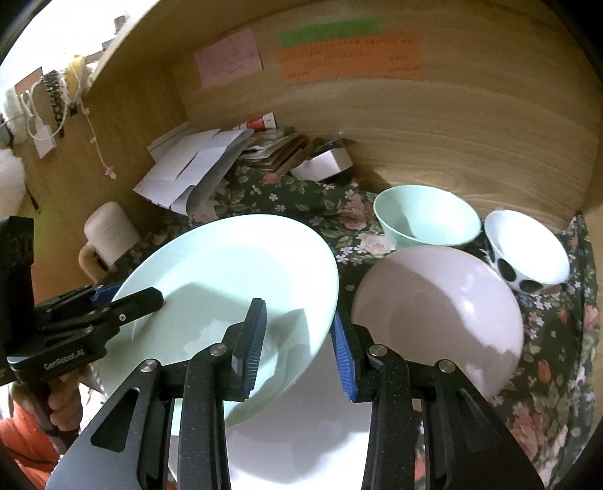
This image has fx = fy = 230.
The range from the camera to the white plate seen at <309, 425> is 154 millimeters.
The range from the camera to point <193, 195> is 265 millimeters.
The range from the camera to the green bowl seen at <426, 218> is 301 millimeters.
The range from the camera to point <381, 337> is 179 millimeters.
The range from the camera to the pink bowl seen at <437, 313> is 194 millimeters.
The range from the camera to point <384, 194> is 304 millimeters.
